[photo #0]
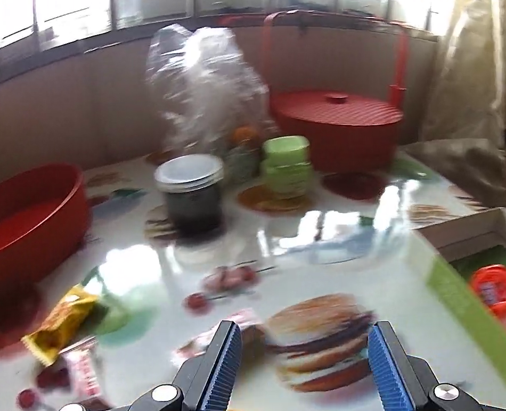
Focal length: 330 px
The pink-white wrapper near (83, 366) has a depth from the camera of 8 inches.
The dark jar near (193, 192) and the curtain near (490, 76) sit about 29 inches from each other.
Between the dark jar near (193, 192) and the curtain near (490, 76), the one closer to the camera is the dark jar.
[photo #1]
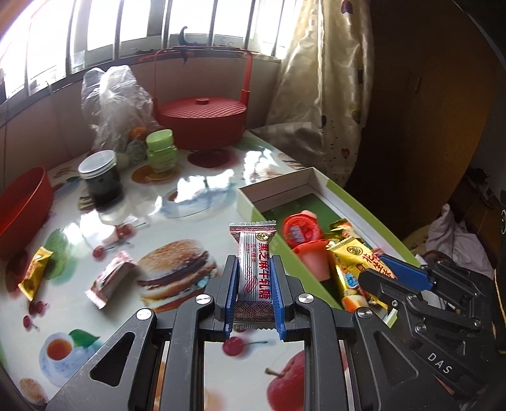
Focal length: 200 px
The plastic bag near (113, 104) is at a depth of 10 inches.
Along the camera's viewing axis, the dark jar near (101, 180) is 9 inches out.
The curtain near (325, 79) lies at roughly 20 inches from the camera.
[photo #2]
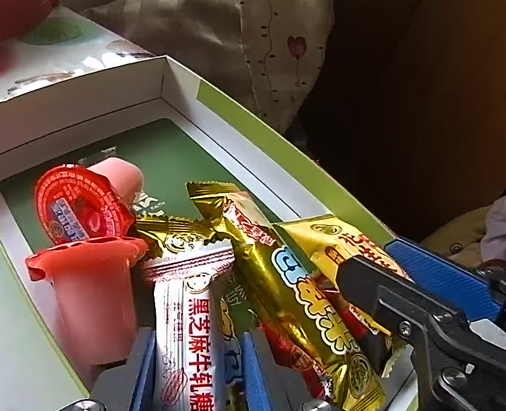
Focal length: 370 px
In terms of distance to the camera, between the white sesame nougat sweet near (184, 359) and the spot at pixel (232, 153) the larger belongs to the spot at pixel (232, 153).
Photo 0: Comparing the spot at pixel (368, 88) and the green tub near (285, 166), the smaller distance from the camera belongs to the green tub near (285, 166).
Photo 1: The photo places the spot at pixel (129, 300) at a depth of 6 inches.
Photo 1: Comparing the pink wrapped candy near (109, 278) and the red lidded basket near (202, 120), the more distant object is the red lidded basket.
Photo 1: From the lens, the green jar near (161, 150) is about 12 inches away.
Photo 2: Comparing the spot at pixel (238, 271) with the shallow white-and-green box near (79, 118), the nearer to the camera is the spot at pixel (238, 271).
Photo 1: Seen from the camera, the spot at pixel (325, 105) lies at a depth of 22 inches.
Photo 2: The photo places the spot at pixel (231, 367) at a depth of 4 inches.
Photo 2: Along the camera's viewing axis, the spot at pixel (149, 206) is 7 inches out.
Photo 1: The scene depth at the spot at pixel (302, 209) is 11 inches.
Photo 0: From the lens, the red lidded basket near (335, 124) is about 17 inches away.
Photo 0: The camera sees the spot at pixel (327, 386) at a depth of 8 inches.
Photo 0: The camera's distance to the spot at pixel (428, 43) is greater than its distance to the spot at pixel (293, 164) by 11 inches.
